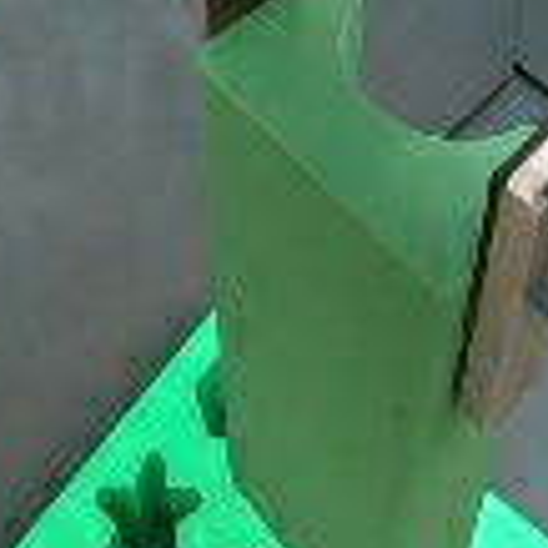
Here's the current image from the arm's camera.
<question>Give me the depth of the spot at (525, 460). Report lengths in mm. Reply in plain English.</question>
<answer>The range from the camera to the spot at (525, 460) is 482 mm.</answer>
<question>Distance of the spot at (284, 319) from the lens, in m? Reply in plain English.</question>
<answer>Looking through the camera, the spot at (284, 319) is about 0.153 m away.</answer>
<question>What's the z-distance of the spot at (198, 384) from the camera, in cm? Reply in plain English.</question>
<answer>The depth of the spot at (198, 384) is 46.1 cm.</answer>
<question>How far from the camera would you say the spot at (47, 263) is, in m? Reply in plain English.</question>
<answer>The spot at (47, 263) sits 0.471 m from the camera.</answer>
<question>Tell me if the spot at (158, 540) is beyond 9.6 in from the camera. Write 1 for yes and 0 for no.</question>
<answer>1</answer>
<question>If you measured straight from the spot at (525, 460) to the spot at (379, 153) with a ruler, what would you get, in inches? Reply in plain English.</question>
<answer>The spot at (525, 460) and the spot at (379, 153) are 15.4 in apart.</answer>
